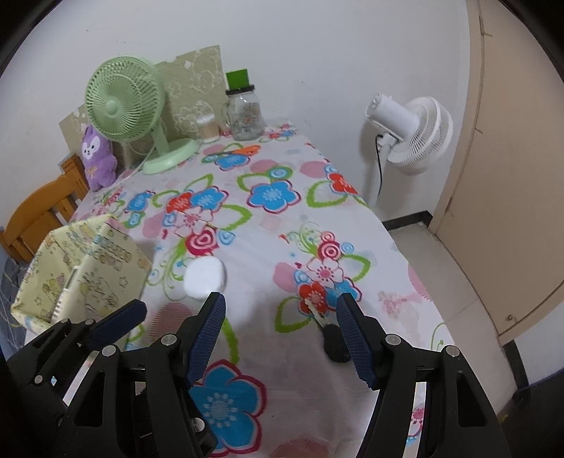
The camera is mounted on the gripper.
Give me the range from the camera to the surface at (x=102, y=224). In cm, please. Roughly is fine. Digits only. 19
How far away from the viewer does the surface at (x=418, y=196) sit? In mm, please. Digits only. 1025
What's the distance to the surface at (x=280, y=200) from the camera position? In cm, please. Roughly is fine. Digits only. 32
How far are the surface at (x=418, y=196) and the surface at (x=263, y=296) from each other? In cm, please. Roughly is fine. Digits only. 118
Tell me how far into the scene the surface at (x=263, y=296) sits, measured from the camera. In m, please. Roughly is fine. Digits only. 0.22
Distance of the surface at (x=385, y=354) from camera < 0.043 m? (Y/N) N
